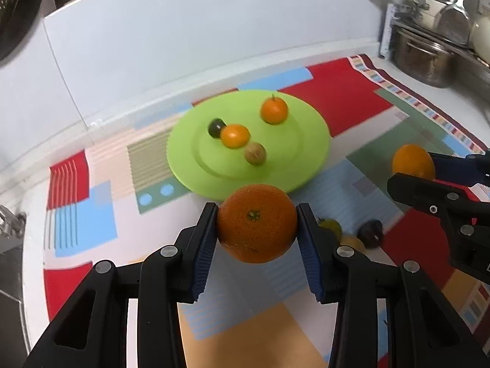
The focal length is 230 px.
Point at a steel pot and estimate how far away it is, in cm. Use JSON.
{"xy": [427, 61], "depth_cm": 39.9}
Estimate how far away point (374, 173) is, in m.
0.262
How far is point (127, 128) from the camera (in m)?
0.328
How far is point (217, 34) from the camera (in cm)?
33.2
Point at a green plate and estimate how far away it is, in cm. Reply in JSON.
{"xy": [213, 170], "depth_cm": 27.3}
